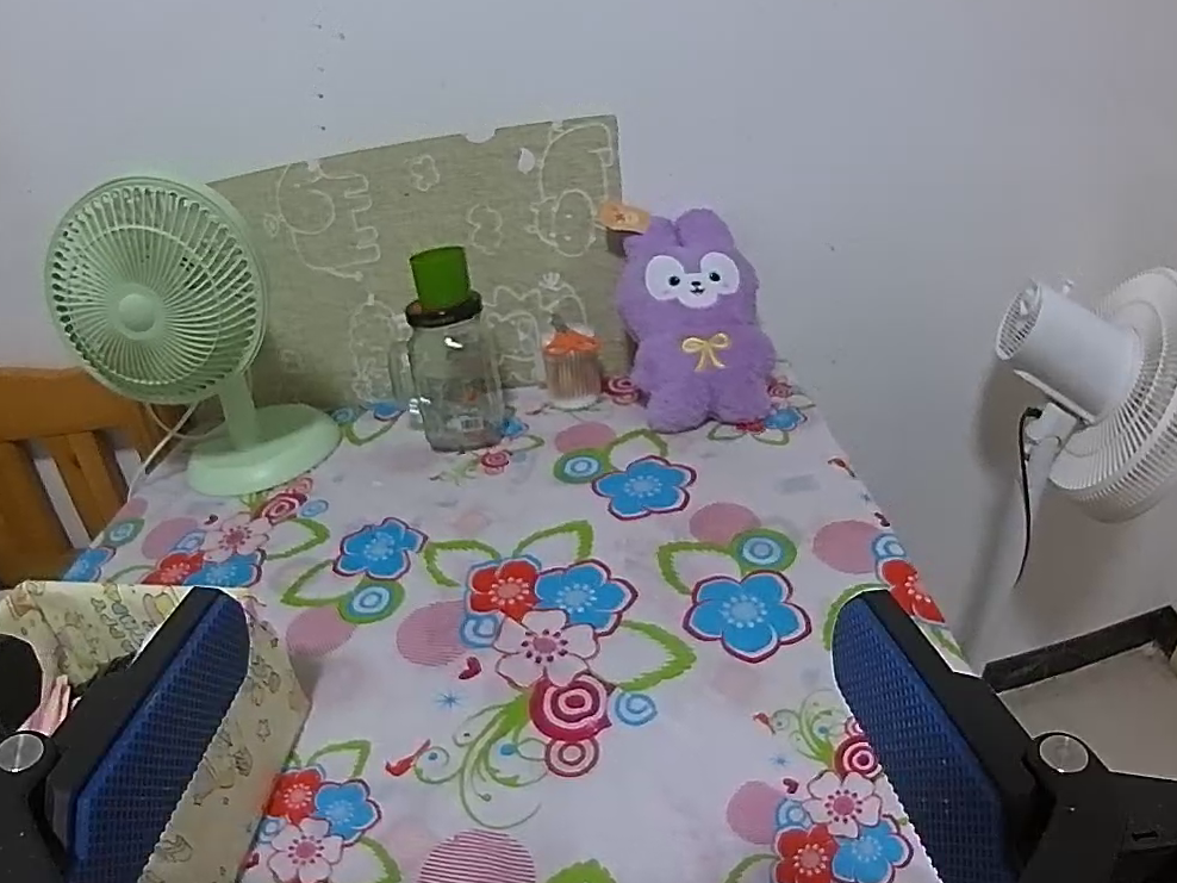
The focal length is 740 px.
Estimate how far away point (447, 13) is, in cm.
66.8
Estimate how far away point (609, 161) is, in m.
0.73
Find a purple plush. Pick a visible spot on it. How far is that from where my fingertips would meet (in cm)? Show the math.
Where the fingertips would meet: at (544, 592), depth ≈ 12.9 cm
Purple plush: at (697, 324), depth ≈ 66.6 cm
Forward = object depth − fingertip depth = 66.6 − 12.9 = 53.7 cm
Right of the fingertips ≈ 14.6 cm
Down from the fingertips ≈ -9.7 cm
Total distance = √(forward² + right² + down²) = √(53.7² + 14.6² + (-9.7)²) = 56.5 cm
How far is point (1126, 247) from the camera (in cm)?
72.7
